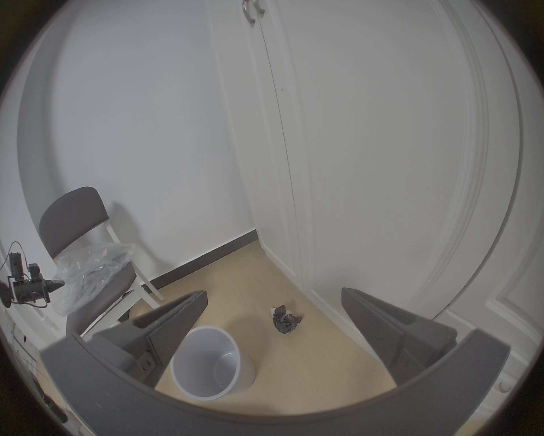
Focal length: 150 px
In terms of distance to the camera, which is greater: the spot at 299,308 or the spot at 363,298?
The spot at 299,308
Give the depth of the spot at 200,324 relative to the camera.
58.6 cm
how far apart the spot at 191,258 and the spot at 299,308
74.9 cm
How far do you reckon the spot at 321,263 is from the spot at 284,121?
38.6 cm
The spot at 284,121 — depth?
28.8 cm
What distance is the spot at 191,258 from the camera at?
89.9 cm
